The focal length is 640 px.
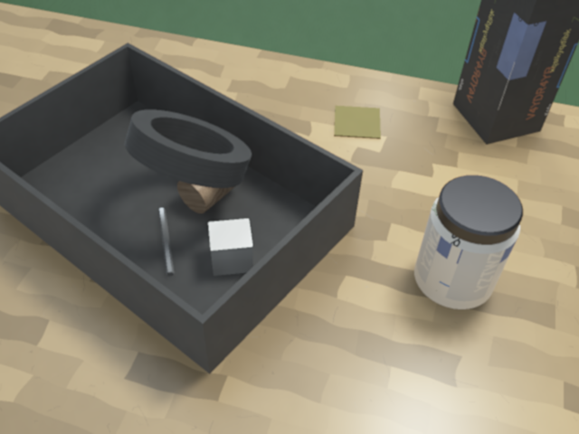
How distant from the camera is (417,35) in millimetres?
2282

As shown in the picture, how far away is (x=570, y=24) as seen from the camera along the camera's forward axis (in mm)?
601

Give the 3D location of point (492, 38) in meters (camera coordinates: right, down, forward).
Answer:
(0.198, -0.175, 0.635)

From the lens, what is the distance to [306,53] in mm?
2196

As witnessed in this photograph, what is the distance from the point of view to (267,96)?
0.737 m

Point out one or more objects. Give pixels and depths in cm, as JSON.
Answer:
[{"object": "block", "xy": [231, 247], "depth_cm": 54.0}, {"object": "jar", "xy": [468, 240], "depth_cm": 48.6}]

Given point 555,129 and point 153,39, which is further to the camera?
point 153,39

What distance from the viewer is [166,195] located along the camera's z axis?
62.6 centimetres

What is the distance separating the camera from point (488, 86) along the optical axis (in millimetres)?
660

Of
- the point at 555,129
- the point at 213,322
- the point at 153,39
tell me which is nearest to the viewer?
the point at 213,322

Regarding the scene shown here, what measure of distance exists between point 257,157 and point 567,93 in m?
1.744

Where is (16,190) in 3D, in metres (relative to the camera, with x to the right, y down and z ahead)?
(-0.237, -0.023, 0.549)

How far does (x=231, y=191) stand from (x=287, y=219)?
0.216ft

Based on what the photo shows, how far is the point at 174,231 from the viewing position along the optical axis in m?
0.597

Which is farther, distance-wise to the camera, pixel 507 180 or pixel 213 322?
pixel 507 180

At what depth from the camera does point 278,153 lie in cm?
61.0

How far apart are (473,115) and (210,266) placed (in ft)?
1.099

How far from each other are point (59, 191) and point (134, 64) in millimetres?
160
